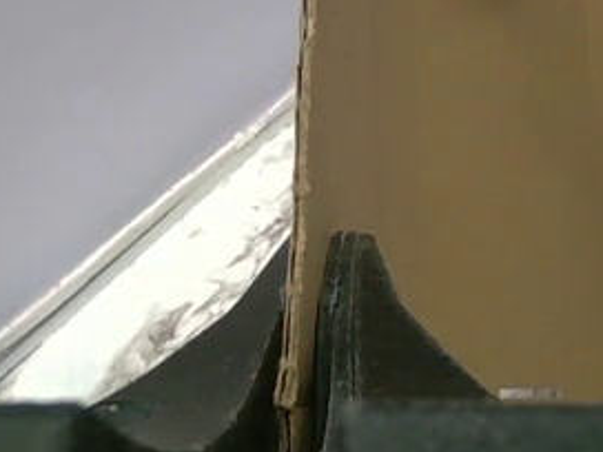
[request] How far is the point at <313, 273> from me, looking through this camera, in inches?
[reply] Around 4.7 in.
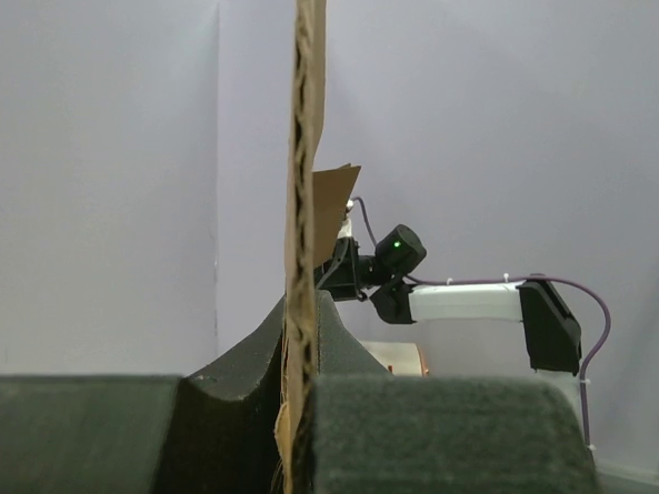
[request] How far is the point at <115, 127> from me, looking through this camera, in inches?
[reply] Around 28.2 in.
